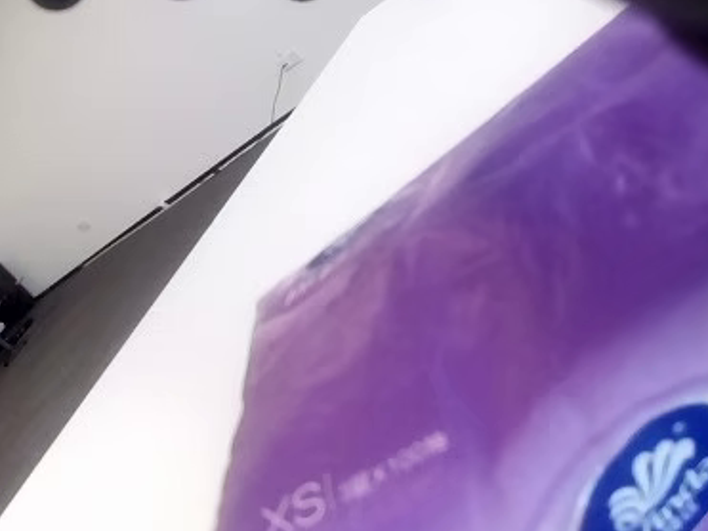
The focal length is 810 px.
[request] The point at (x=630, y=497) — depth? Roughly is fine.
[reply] 10 centimeters
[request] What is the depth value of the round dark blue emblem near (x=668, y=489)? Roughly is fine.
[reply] 9 centimeters
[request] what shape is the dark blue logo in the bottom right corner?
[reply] round or oval
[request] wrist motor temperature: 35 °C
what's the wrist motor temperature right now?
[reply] the wrist motor is at 35 °c.
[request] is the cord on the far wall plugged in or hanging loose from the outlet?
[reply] it looks plugged into the outlet, with the cord hanging down toward the floor.
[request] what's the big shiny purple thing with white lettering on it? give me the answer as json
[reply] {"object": "plastic-wrapped pack of tissues"}
